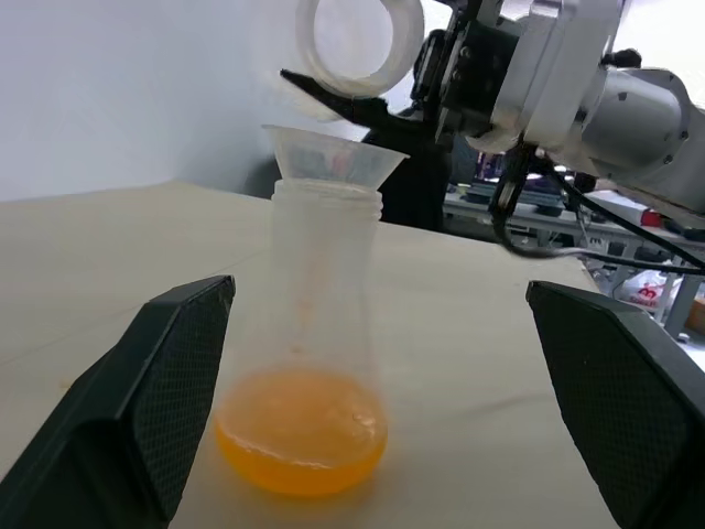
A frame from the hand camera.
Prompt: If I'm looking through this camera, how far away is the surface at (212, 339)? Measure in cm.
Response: 9 centimetres

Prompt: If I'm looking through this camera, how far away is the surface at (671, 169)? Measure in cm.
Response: 22 centimetres

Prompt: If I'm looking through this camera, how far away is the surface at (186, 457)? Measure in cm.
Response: 7 centimetres

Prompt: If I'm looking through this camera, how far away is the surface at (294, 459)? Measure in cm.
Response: 19 centimetres

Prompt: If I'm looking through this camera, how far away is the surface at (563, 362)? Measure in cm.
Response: 8 centimetres

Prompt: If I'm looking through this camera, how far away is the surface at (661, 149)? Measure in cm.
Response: 21 centimetres

